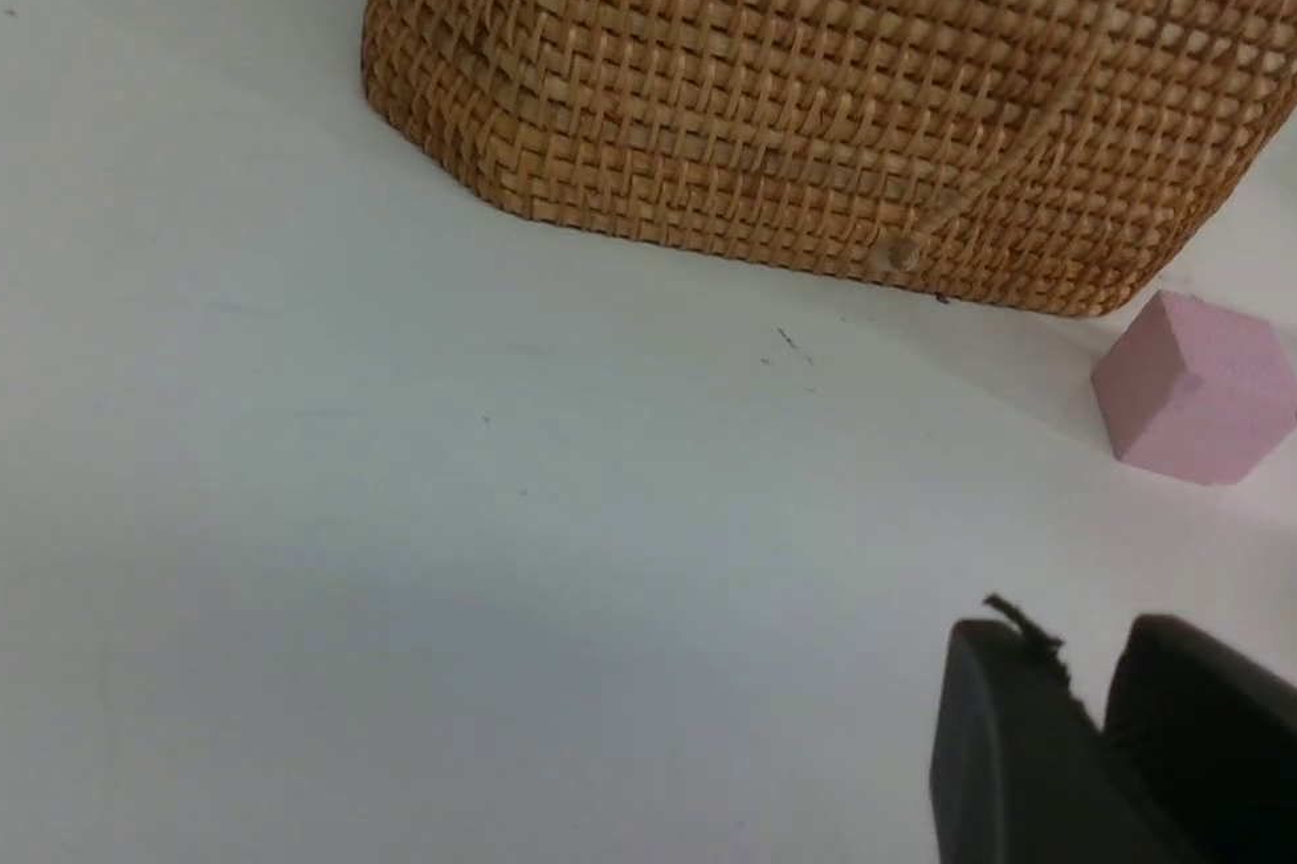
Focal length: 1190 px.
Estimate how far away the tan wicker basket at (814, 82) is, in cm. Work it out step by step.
True span ≈ 24.7 cm
Opposite edges: (378, 113), (1291, 113)
Span in the image = 1291 - 378 = 913 px
Distance from the camera = focal length × true span / span in the image = 1190 × 24.7 / 913 = 32.2 cm
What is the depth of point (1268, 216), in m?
0.462
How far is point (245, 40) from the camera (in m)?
0.346
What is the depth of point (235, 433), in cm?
24.8
